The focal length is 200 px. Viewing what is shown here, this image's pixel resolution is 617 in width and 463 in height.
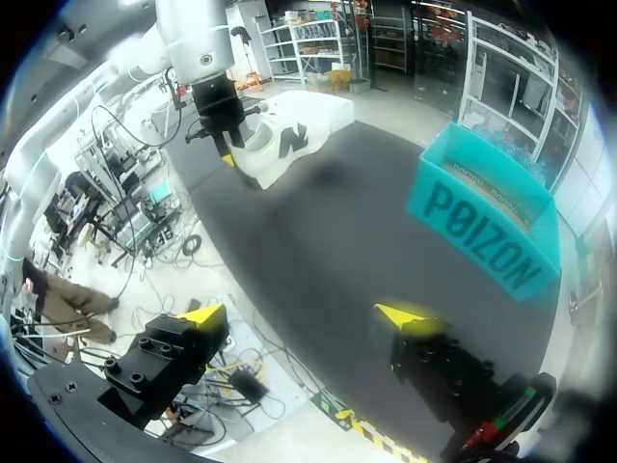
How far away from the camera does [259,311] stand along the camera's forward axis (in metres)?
0.38

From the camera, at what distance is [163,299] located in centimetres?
126.4

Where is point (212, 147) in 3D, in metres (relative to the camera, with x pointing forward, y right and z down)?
(0.814, -0.410, -0.398)

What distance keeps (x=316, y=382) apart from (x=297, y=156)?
1030 mm

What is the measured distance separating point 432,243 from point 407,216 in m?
0.09

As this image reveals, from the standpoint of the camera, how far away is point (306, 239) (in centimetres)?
45.4

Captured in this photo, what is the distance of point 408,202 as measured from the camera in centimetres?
42.8

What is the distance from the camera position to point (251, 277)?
42.6 centimetres

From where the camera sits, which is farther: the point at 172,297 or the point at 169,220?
the point at 169,220

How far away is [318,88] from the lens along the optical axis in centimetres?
260.1

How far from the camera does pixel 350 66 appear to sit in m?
2.50

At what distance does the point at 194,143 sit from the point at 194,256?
35.26 inches

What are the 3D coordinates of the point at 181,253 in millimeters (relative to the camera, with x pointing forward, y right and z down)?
(1488, -1001, 162)

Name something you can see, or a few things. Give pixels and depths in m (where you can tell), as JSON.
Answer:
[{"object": "teal box", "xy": [482, 232]}, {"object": "shoe", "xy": [284, 135], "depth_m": 0.391}]

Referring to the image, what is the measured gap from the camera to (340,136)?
66.8cm

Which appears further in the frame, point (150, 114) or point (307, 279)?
point (150, 114)

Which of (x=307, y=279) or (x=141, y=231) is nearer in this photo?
(x=307, y=279)

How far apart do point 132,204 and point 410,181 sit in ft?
7.01
